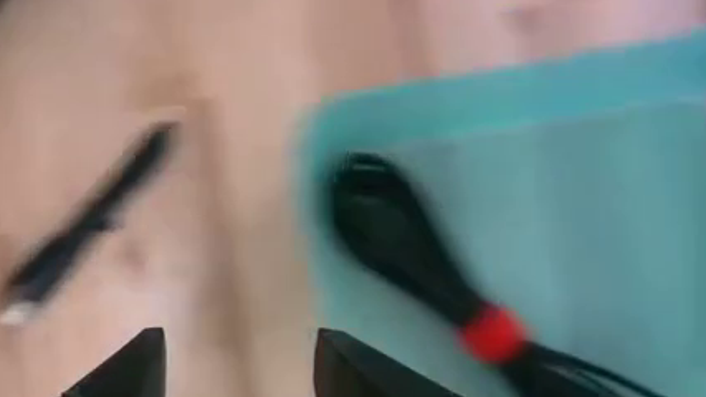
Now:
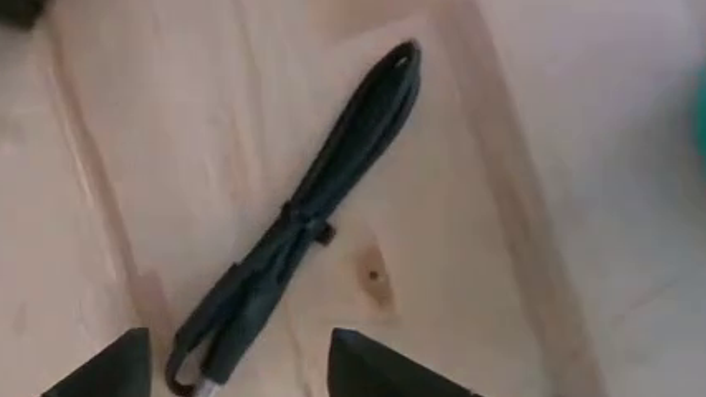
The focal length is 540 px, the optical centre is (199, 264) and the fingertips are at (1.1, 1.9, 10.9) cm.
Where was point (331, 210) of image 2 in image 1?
[118, 213]
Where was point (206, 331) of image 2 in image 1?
[37, 274]
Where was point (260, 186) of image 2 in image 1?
[81, 191]
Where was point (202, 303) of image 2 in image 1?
[37, 257]
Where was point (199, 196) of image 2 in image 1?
[43, 191]
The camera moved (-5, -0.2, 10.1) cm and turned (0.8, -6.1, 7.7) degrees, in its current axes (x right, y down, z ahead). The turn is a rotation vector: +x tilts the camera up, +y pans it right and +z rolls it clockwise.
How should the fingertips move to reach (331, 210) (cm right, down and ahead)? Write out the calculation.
Same point in image 1: (118, 213)
Lens distortion: small
With the camera's turn undone = (118, 213) rotated by (-0.8, 6.1, -7.7) degrees = (170, 228)
Parallax in x = 170 - 331 = -161 px
Pixels from centre = 170 - 199 = -29 px
Depth = (focal length × move right - pixels from centre × move ahead) / parallax = (540 × (-5) - (-29) × 10.1) / (-161) = (-2700 - (-292.9)) / (-161) = -2407.1 / (-161) = 15.0 cm
Right of the camera = (x - centre x) × depth / focal length = (331 - 199) × 15.0 / 540 = 3.7 cm
Down from the camera = (y - centre y) × depth / focal length = (210 - 264) × 15.0 / 540 = -1.5 cm
Offset = (right, down, depth) - fingertips = (3.7, -1.5, 15.0) - (1.1, 1.9, 10.9) = (2.6, -3.4, 4.1) cm
Is that point where the fingertips would close? no
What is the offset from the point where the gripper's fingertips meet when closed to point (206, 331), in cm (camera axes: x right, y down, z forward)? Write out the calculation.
Same point in image 1: (37, 274)
Lens distortion: small
With the camera's turn undone = (37, 274) rotated by (-0.8, 6.1, -7.7) degrees = (101, 298)
Parallax in x = 101 - 206 = -105 px
Pixels from centre = 101 - 199 = -98 px
Depth = (focal length × move right - pixels from centre × move ahead) / parallax = (540 × (-5) - (-98) × 10.1) / (-105) = (-2700 - (-989.8)) / (-105) = -1710.2 / (-105) = 16.3 cm
Right of the camera = (x - centre x) × depth / focal length = (206 - 199) × 16.3 / 540 = 0.2 cm
Down from the camera = (y - centre y) × depth / focal length = (331 - 264) × 16.3 / 540 = 2.0 cm
Offset = (right, down, depth) - fingertips = (0.2, 2.0, 16.3) - (1.1, 1.9, 10.9) = (-0.9, 0.1, 5.4) cm
Is that point where the fingertips would close? no
